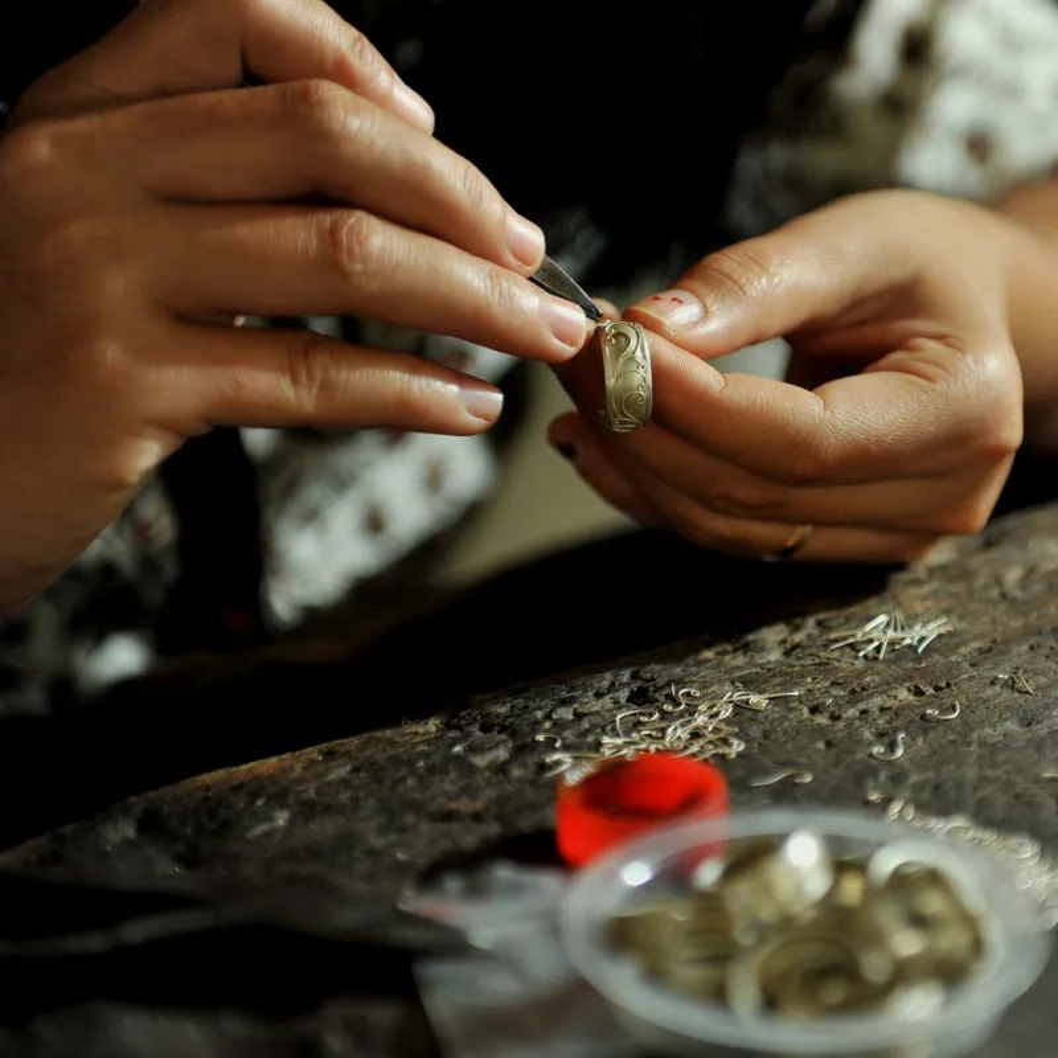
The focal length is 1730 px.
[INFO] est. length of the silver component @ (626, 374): 2.0 cm
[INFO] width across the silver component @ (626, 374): 0.9 cm
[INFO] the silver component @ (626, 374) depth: 31.5 cm
